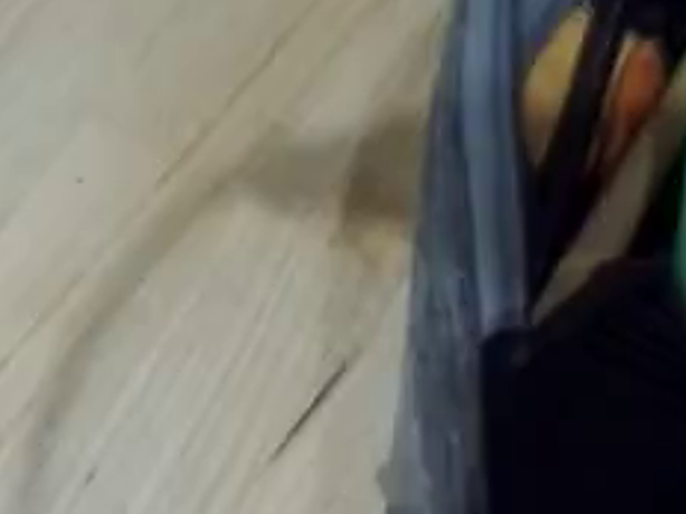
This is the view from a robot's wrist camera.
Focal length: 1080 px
> Please report the distance between the lens and the point at (57, 211).
11.2 in
> Please report the distance between the lens and the point at (276, 450).
10.6 in
> Please report the distance between the lens and the point at (651, 234).
8.7 in
> Please report the distance between the lens and the point at (628, 181).
8.7 in
> Please report the distance between the lens and the point at (208, 261).
10.9 in
